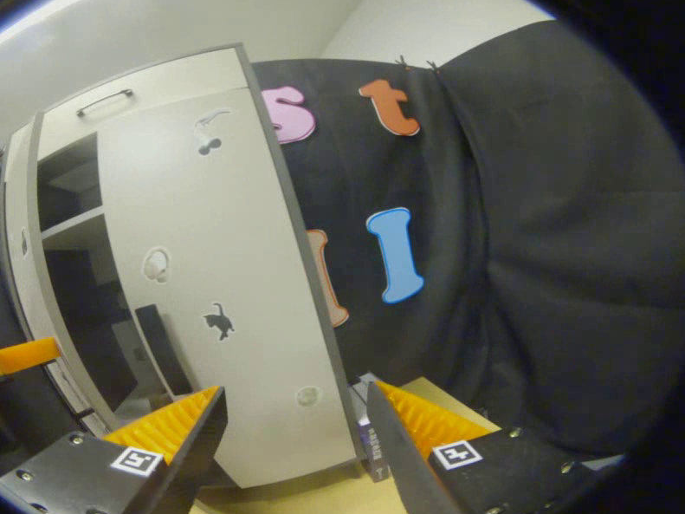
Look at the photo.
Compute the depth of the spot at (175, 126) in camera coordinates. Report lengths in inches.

approximately 13 inches

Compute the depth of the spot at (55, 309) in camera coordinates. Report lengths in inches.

approximately 12 inches

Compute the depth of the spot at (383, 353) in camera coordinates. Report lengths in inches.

approximately 33 inches

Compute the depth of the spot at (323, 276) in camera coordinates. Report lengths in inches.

approximately 29 inches

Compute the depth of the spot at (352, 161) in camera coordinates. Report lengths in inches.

approximately 30 inches

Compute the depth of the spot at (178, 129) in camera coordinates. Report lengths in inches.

approximately 13 inches

